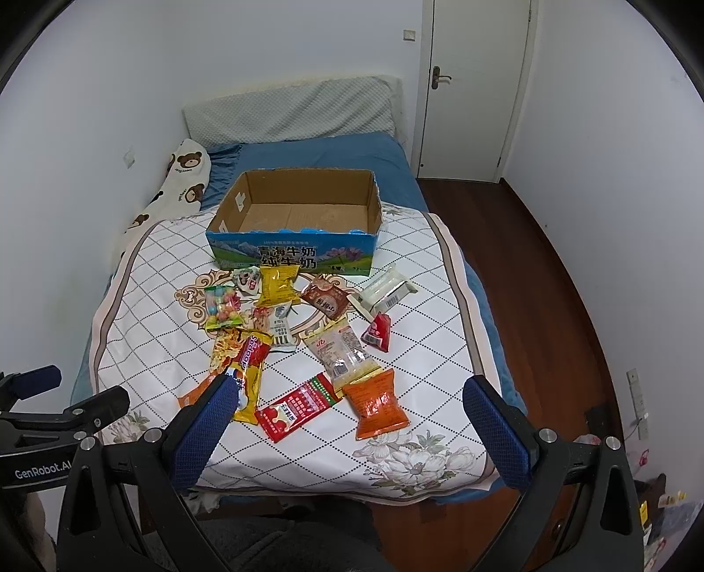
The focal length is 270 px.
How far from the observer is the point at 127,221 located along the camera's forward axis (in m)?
1.045

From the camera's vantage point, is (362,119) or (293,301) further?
(362,119)

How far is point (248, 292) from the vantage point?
1.731 feet

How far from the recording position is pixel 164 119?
3.959 ft

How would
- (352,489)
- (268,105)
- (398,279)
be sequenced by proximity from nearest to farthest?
(352,489) < (398,279) < (268,105)

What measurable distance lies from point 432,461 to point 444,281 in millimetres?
368

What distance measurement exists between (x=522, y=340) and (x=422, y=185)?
1501 millimetres

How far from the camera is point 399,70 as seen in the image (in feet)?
4.537

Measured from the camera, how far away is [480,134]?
5.940ft

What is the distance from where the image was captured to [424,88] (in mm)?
1499

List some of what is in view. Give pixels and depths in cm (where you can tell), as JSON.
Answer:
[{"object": "yellow bag", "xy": [276, 286], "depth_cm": 53.2}, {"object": "grey headboard cushion", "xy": [290, 110], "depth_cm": 154.2}, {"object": "white door", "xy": [475, 79]}]

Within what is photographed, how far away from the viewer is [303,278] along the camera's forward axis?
55.4 cm

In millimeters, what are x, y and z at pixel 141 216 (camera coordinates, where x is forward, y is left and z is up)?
(1116, 1151, 450)

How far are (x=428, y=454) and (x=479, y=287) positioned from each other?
0.406 meters

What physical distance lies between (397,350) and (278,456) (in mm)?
275

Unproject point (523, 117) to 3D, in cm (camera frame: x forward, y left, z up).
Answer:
(154.9, -145.6, 152.4)

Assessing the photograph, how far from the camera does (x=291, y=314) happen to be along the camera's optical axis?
1.681 ft

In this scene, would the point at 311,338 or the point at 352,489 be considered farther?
the point at 311,338
